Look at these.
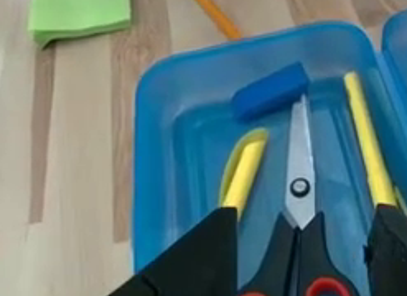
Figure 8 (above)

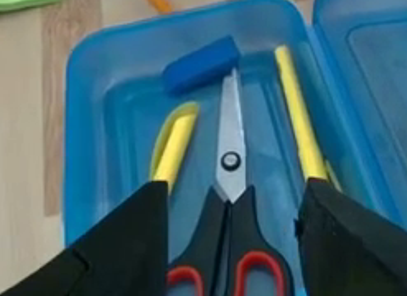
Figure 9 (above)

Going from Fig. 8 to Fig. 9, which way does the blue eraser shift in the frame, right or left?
left
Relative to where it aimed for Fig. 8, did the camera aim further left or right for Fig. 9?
right
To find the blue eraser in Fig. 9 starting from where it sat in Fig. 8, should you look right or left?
left
